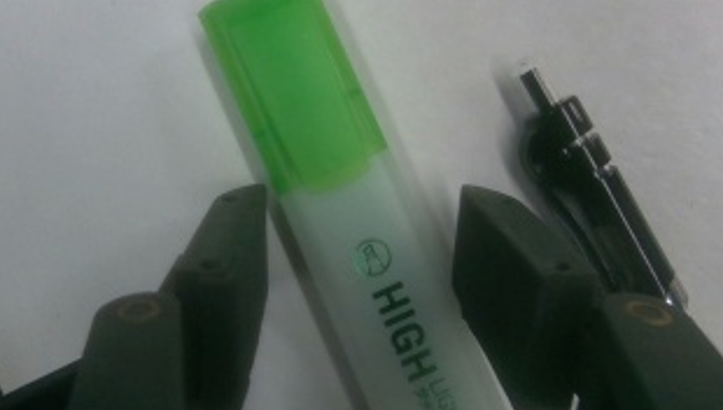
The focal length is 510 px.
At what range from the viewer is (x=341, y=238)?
0.099 m

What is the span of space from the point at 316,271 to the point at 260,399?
3.3 centimetres

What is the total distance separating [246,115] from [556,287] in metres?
0.064

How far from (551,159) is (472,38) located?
3.2 centimetres

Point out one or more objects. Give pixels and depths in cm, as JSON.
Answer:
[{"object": "black pen", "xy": [598, 208], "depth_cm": 11.0}, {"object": "green-capped translucent plastic highlighter", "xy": [353, 224], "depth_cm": 9.9}]

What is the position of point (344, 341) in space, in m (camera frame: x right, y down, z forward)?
(-0.004, 0.028, 0.105)

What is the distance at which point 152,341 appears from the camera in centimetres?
5.8

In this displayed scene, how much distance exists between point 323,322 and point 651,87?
92 millimetres

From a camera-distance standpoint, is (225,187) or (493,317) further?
(225,187)

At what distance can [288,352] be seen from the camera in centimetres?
11.0

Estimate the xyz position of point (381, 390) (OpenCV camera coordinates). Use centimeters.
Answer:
(0.4, 3.7, 10.4)

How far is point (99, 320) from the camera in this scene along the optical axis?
61 mm

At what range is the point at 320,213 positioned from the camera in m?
0.098

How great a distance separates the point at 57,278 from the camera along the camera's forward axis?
102 mm

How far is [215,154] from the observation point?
10.6 cm

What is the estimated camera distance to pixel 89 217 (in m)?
0.103

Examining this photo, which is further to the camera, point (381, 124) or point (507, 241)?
point (381, 124)

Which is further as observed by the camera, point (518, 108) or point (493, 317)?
point (518, 108)
